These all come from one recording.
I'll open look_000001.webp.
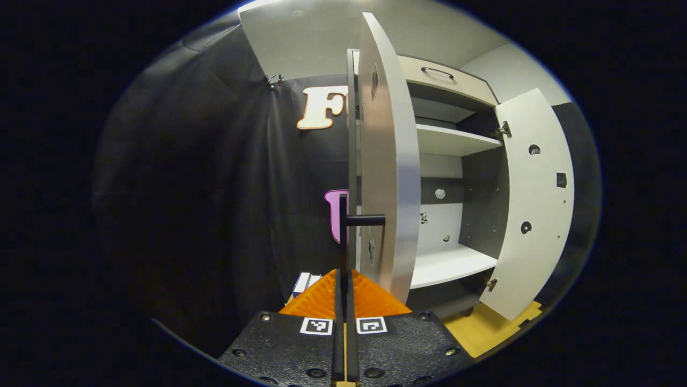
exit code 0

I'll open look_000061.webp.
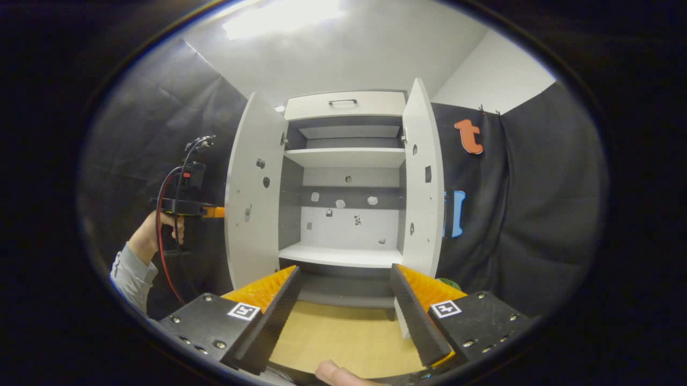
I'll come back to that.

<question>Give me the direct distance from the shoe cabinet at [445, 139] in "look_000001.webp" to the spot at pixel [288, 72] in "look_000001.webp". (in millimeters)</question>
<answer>Close to 1048 millimeters.</answer>
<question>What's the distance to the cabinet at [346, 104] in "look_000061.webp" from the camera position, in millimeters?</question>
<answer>The camera is 591 millimeters from the cabinet at [346, 104] in "look_000061.webp".</answer>
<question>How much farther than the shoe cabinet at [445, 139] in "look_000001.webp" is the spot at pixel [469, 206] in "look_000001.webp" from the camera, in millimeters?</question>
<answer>The spot at pixel [469, 206] in "look_000001.webp" sits 159 millimeters further back.</answer>
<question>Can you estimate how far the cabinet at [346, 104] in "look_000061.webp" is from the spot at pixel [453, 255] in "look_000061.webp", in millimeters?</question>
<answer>Estimated: 1060 millimeters.</answer>
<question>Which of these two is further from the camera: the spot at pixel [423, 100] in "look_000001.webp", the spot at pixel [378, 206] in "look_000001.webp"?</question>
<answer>The spot at pixel [423, 100] in "look_000001.webp" sits farther back.</answer>
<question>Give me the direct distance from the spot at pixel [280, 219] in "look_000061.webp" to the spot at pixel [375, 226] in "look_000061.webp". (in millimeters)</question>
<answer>About 469 millimeters, straight-line.</answer>
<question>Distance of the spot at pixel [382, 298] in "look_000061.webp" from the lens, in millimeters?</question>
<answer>Roughly 629 millimeters.</answer>
